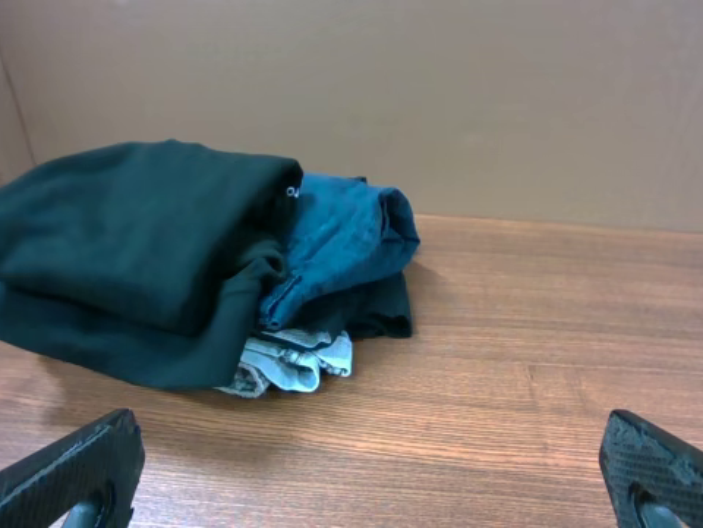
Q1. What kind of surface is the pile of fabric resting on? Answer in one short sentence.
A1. The pile is resting on a brown surface with a wood-grain look.

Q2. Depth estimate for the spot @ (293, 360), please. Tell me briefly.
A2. The depth is 13.0 inches.

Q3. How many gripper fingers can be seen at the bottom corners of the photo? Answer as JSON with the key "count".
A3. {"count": 2}

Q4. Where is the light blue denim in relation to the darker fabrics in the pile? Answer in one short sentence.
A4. The light blue denim is underneath the darker fabrics.

